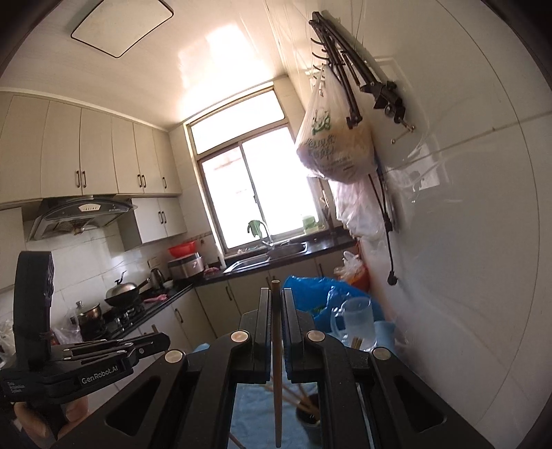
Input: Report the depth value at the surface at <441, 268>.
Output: About 0.32 m
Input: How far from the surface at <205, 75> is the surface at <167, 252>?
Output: About 1.96 m
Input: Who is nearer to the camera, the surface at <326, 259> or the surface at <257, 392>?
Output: The surface at <257, 392>
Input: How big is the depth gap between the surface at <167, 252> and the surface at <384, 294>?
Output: About 1.35 m
